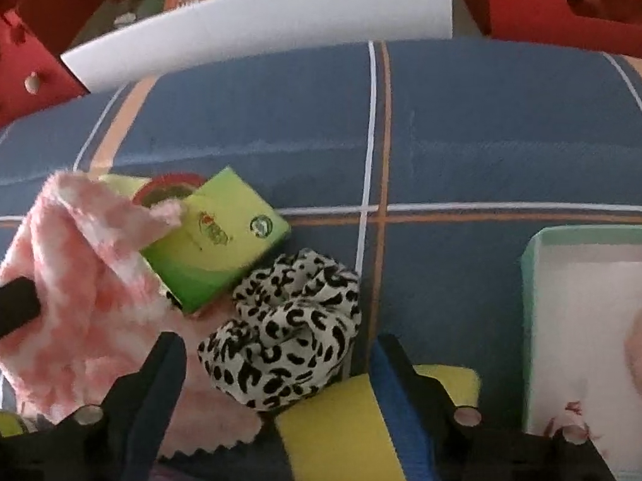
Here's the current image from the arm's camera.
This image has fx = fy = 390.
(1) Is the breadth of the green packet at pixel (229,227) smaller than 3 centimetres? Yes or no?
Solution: No.
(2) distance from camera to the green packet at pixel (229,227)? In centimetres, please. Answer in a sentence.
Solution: Measured from the camera, the green packet at pixel (229,227) is 18.4 centimetres away.
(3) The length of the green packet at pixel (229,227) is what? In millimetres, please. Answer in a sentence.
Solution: Measured along its longest side, the green packet at pixel (229,227) is about 62 millimetres.
